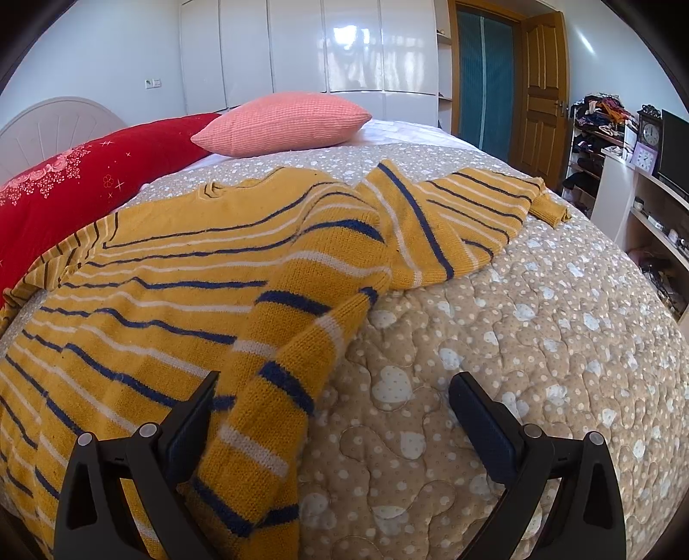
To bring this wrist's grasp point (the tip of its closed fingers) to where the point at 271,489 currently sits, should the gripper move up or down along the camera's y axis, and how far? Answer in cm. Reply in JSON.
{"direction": "down", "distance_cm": 1.8}

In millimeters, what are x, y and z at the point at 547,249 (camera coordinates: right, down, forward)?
(182, -40, 177)

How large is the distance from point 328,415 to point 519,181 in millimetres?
319

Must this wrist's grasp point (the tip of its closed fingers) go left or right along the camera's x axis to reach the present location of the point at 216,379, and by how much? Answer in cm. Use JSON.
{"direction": "left", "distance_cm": 4.9}

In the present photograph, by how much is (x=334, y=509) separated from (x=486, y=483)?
0.186ft

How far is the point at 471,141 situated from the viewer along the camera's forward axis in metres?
2.413

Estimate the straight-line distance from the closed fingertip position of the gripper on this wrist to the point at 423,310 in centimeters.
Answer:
5.2

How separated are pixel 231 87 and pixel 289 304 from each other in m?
2.386

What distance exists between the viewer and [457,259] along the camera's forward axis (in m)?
0.153

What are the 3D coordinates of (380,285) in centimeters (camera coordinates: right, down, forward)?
(1.7, -0.4, 11.4)

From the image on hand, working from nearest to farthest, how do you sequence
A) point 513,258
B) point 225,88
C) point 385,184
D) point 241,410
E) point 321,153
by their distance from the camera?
point 241,410 → point 513,258 → point 385,184 → point 321,153 → point 225,88

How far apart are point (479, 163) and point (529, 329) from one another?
423 mm

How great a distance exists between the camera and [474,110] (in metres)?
2.151

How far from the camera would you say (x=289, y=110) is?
0.466 m

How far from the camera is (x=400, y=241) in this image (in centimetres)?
16.9

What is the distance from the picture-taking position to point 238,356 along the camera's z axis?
83 mm

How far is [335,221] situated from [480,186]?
0.216m

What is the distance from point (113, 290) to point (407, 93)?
216.9 centimetres

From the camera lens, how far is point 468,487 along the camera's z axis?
6.9 centimetres

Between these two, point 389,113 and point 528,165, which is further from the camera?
point 528,165

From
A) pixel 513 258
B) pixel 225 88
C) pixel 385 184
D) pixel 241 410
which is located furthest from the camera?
pixel 225 88

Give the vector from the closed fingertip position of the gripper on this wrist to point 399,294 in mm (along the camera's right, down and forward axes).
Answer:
(32, -36, 18)

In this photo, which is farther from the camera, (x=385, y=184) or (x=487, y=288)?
(x=385, y=184)

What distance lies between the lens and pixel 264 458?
0.060 metres

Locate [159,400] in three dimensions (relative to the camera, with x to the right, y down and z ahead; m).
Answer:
(-0.080, 0.047, 0.090)

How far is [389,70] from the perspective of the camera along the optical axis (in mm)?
1427
